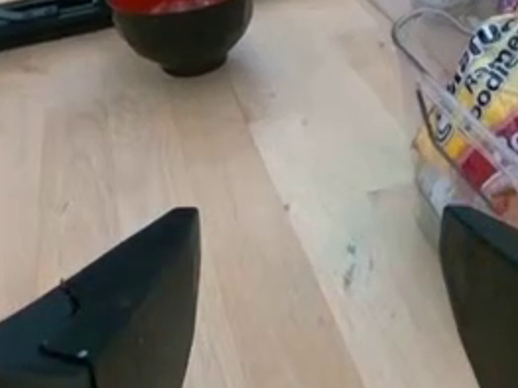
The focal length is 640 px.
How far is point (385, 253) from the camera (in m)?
0.327
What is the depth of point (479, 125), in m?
0.245
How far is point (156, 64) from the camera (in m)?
0.496
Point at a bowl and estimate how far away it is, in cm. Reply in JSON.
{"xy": [207, 6], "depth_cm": 45.4}
